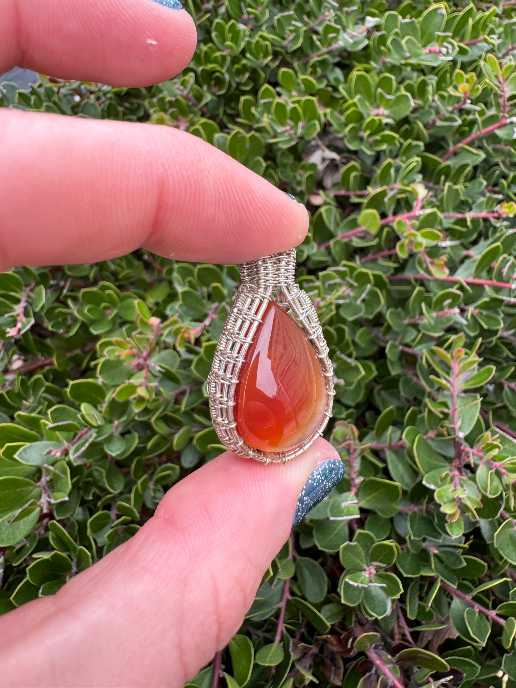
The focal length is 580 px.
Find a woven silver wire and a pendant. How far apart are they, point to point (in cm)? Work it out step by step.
Woven silver wire: at (242, 337), depth ≈ 7.3 cm
Pendant: at (271, 367), depth ≈ 7.3 cm
Gap in the image plane ≈ 0.5 cm
Depth gap = 7.3 − 7.3 = 0.0 cm
Straight-line distance = √(gap in the image plane² + depth gap²) = √(0.5² + 0.0²) = 0.5 cm
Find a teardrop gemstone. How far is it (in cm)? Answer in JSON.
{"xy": [279, 385], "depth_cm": 7.3}
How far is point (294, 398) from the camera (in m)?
0.074
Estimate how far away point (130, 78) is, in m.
0.087
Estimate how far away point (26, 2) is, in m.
0.082
